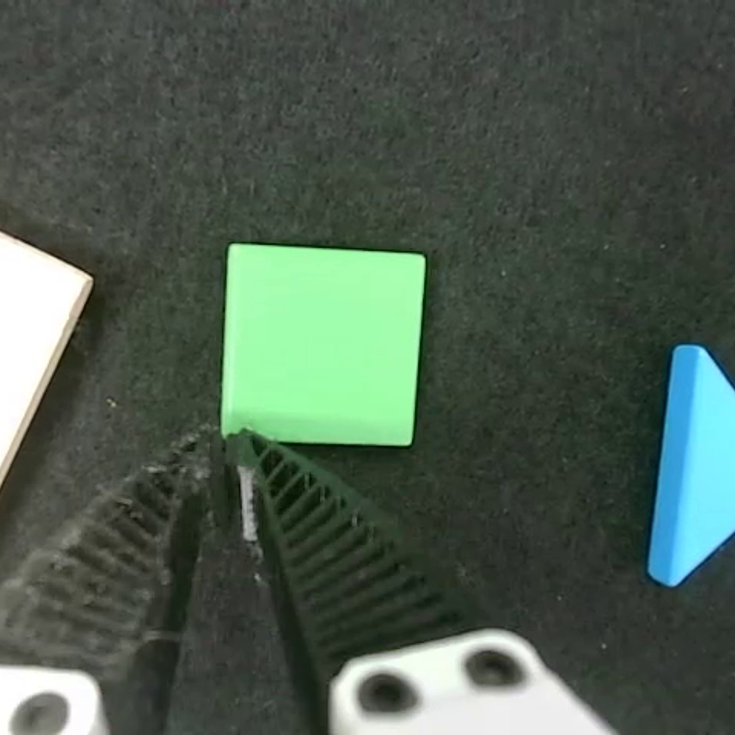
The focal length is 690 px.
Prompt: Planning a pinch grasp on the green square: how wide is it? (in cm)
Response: ~3.7 cm

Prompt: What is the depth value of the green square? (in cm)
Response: ~12.8 cm

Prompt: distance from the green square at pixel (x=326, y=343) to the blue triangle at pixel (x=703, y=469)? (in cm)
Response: ~7.8 cm

